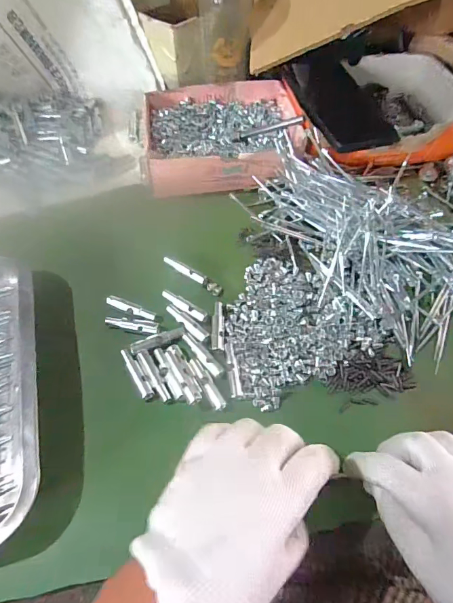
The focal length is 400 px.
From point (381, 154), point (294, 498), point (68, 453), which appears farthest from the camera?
point (381, 154)

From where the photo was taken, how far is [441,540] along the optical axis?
0.24 metres

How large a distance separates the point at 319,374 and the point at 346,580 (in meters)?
0.19

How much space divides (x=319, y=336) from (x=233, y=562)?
0.21 meters

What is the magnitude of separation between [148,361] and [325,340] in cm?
16.0

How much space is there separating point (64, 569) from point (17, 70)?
0.55m

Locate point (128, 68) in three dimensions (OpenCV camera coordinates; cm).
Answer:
(-13.3, -31.7, 54.3)

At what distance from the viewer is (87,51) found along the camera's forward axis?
53.3 cm

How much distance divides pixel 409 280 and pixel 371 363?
9.8 centimetres

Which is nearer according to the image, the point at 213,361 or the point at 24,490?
the point at 24,490

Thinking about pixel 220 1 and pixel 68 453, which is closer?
pixel 68 453

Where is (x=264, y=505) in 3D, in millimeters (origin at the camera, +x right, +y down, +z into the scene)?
(21, 110, 216)

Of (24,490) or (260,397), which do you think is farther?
(260,397)

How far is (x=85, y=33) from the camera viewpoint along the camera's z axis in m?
0.52

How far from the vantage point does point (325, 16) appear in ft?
1.50

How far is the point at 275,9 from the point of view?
47.0 cm

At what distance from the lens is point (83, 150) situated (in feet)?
1.67

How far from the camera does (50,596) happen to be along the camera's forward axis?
11.22 inches

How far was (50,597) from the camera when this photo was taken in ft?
0.94

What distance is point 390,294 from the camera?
38.4cm

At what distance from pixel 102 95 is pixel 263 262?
36.6cm

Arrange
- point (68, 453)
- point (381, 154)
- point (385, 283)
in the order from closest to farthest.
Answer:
point (68, 453) < point (385, 283) < point (381, 154)

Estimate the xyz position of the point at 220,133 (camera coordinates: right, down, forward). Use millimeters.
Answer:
(-8, -208, 494)
